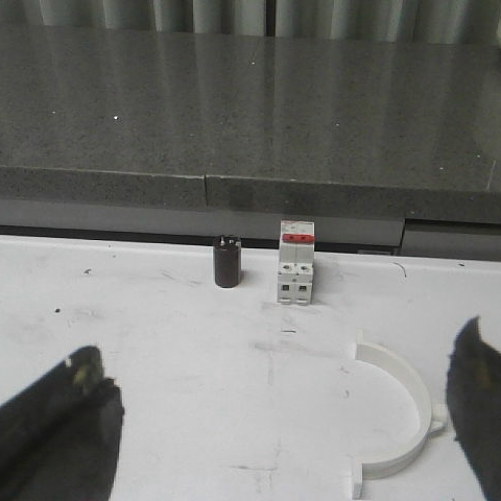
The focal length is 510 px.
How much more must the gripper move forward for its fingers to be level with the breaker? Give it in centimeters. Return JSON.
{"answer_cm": 37.1}
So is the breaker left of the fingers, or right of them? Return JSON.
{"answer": "right"}
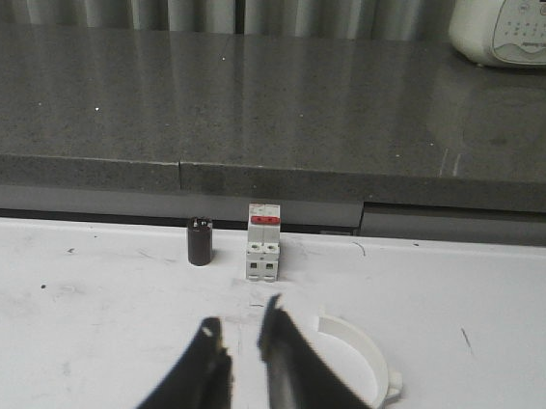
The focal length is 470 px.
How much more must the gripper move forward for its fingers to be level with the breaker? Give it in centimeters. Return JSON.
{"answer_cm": 37.0}
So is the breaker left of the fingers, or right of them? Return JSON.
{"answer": "right"}
